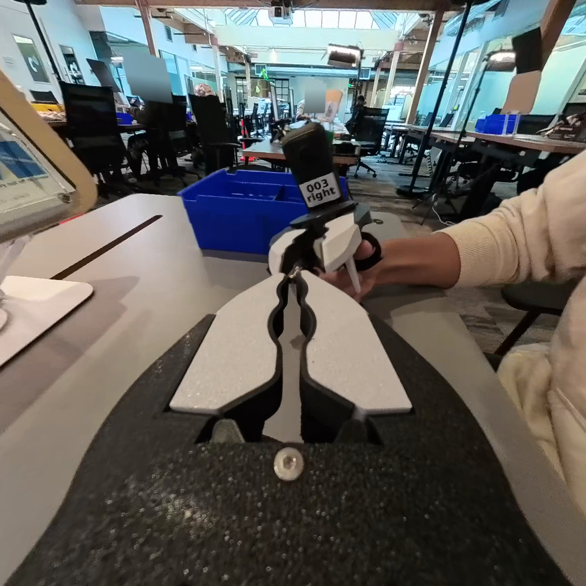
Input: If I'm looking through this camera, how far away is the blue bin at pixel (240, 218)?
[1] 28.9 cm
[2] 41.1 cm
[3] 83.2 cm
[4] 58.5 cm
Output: [2] 41.1 cm
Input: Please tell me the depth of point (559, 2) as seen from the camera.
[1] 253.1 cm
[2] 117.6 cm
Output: [1] 253.1 cm
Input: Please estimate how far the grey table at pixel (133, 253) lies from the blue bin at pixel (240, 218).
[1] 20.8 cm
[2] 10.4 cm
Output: [1] 20.8 cm
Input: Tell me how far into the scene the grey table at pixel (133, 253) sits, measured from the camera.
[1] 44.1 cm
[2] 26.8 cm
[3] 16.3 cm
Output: [1] 44.1 cm
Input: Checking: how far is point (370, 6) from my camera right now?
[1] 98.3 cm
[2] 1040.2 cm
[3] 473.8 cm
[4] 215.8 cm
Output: [3] 473.8 cm
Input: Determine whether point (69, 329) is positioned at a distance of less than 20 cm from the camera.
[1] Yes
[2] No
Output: [2] No
